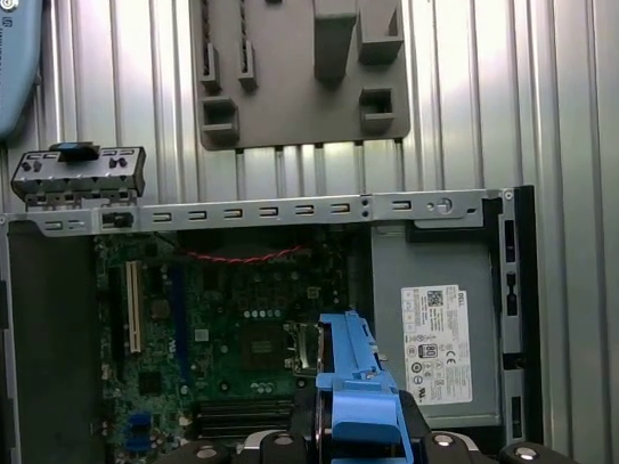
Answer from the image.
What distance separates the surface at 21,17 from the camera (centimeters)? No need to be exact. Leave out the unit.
42
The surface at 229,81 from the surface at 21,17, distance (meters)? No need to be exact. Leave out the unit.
0.20
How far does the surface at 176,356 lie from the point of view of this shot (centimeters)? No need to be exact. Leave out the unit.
43
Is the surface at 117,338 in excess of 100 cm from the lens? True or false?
False
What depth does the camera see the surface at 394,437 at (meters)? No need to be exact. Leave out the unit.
0.11
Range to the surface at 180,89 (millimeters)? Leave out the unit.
455
